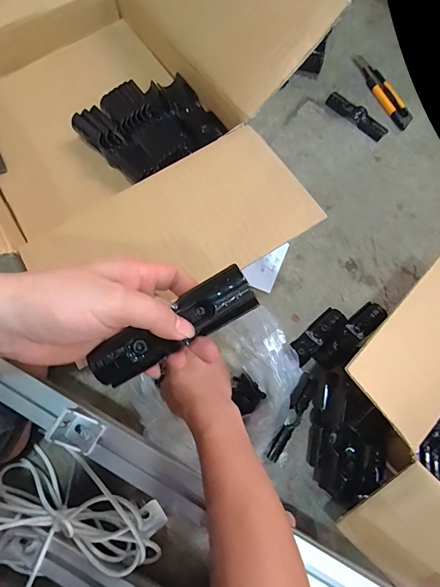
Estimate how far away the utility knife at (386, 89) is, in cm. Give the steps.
Edges: (356, 55), (408, 125)
Real size parallel to the image plane ≈ 16.9 cm
Apparent size = sqrt((408 - 356)^2 + (125 - 55)^2) = 87 px
Focal length ≈ 370 px
Distance = focal length * real size / apparent size = 370 * 16.9 / 87 = 71.9 cm
